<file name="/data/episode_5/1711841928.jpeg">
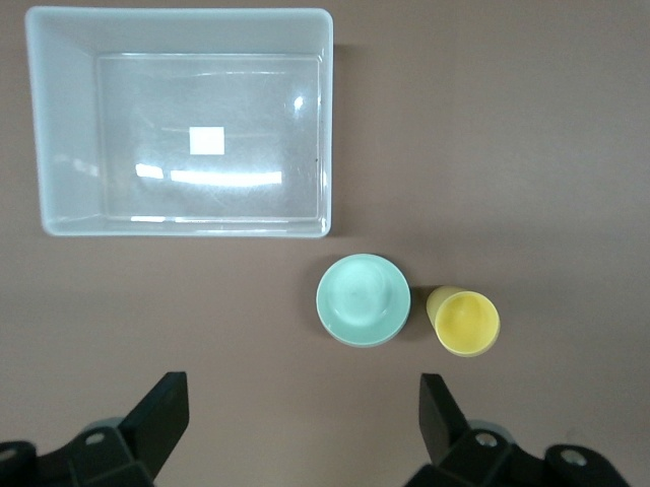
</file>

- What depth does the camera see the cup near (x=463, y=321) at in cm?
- 50.9 cm.
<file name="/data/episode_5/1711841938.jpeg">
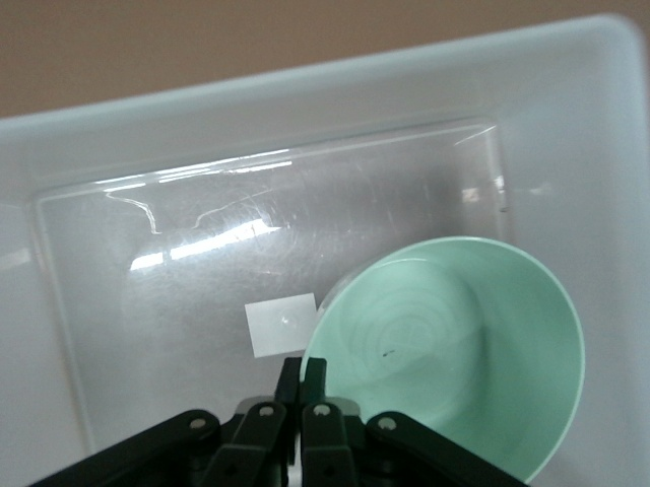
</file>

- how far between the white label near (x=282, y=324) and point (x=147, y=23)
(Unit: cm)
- 20.4 cm.
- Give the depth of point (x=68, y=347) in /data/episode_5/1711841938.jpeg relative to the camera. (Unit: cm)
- 25.0 cm.
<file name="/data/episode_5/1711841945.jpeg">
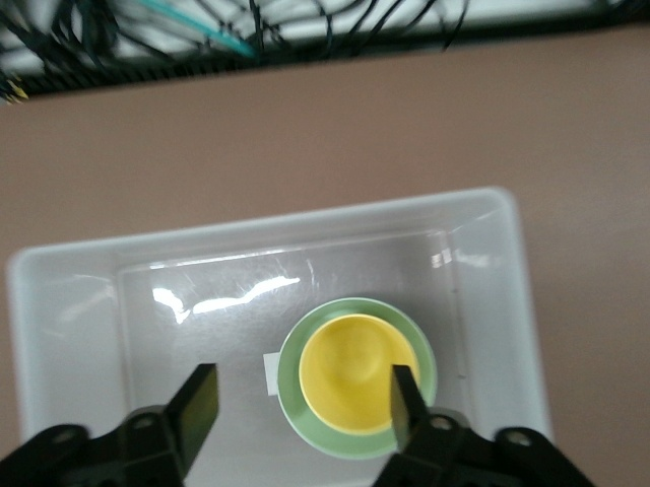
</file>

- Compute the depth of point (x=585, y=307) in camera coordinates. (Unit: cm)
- 34.5 cm.
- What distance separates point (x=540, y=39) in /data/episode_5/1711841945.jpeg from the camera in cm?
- 36.3 cm.
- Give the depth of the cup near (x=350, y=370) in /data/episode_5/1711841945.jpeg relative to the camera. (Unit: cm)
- 33.3 cm.
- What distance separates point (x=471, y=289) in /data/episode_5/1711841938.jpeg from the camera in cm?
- 20.3 cm.
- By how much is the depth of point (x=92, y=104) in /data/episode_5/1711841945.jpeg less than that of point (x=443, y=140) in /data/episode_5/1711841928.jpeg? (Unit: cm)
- 16.6 cm.
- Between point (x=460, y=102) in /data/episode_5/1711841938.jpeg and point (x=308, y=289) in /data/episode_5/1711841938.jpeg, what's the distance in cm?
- 13.9 cm.
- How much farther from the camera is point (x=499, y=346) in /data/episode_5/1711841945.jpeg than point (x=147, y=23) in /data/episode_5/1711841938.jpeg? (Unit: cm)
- 4.8 cm.
